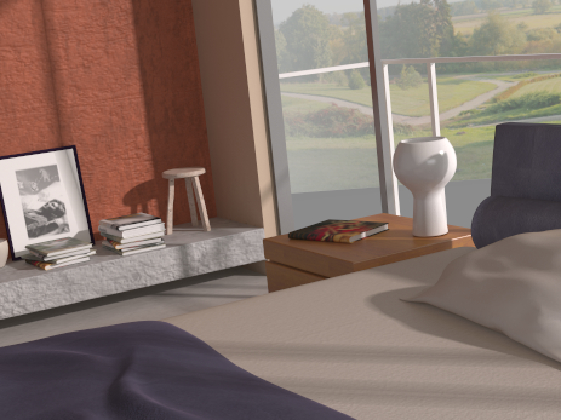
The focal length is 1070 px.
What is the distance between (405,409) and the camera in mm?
2180

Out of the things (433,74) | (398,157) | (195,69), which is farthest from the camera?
(195,69)

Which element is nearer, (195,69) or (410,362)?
(410,362)

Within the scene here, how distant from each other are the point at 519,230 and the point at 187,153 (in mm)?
3285

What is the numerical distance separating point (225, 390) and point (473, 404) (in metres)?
0.54

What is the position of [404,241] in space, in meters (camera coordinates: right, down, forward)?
(0.43, 0.11, 3.77)

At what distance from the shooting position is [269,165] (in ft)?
19.1

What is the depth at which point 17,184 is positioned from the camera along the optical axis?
5701 mm

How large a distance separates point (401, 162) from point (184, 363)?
56.8 inches

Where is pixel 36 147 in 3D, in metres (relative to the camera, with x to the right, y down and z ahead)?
(-1.31, -0.34, 5.77)

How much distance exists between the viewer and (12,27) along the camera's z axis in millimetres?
5647

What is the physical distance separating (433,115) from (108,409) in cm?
385

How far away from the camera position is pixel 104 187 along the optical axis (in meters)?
5.98

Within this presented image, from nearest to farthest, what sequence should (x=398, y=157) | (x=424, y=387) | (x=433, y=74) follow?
(x=424, y=387), (x=398, y=157), (x=433, y=74)

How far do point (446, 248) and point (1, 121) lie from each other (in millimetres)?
2888

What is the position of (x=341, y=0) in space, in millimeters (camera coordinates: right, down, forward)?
(1249, -4326, 22268)

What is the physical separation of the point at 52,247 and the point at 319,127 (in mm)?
17592

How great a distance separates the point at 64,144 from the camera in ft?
19.2

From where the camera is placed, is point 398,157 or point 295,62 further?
point 295,62

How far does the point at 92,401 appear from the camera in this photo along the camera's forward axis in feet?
7.60

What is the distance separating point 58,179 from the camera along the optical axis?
5805mm

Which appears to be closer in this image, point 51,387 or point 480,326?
point 51,387

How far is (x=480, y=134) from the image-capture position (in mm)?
22286
